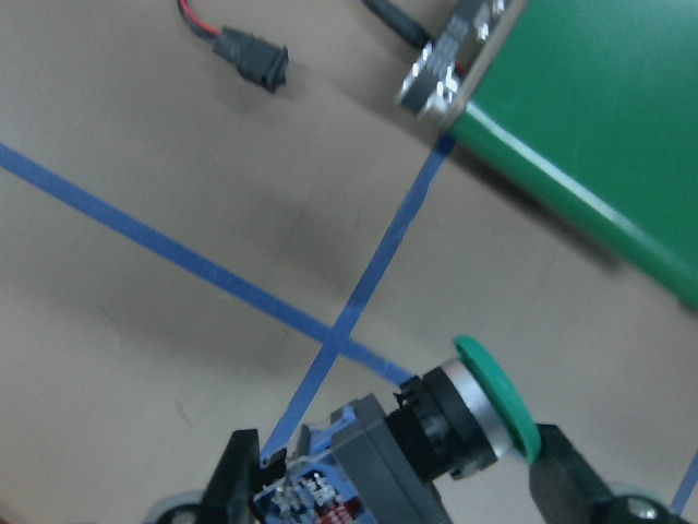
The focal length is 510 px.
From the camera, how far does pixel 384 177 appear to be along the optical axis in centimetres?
28.3

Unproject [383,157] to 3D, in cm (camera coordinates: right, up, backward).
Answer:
(1.8, 6.0, -28.4)

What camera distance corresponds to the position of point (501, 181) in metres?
0.294

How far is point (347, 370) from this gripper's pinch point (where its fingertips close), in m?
0.119

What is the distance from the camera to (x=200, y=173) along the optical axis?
267mm

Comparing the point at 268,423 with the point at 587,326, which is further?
the point at 587,326

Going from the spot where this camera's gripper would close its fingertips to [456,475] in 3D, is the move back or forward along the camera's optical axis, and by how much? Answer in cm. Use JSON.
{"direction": "back", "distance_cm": 2.0}

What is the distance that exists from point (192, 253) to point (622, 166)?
212 mm

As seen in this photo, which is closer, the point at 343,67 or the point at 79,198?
the point at 79,198

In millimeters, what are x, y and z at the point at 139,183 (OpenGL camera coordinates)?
(-110, 41, -262)

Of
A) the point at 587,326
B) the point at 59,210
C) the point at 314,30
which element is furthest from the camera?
the point at 587,326

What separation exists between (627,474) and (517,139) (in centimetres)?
22.4

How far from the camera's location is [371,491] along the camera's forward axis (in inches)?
5.15

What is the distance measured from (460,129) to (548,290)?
0.126m

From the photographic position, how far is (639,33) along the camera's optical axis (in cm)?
23.0

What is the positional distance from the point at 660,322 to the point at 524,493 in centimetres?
13.4

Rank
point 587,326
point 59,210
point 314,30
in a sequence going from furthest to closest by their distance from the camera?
1. point 587,326
2. point 314,30
3. point 59,210

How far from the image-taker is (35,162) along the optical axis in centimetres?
25.3

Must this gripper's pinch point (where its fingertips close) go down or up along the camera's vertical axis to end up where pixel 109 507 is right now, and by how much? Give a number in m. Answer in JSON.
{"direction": "down", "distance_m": 0.066}

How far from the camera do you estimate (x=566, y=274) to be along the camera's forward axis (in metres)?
0.300

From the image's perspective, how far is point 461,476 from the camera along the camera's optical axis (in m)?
0.140

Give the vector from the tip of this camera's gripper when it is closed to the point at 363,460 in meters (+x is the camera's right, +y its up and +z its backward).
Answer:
(-0.009, 0.006, 0.029)

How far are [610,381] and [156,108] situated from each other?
0.992ft

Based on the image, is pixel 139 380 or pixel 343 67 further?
pixel 343 67

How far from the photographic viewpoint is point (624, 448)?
307 millimetres

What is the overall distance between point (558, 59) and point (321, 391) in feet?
0.657

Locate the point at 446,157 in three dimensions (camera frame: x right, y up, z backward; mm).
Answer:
(54, 61, -289)
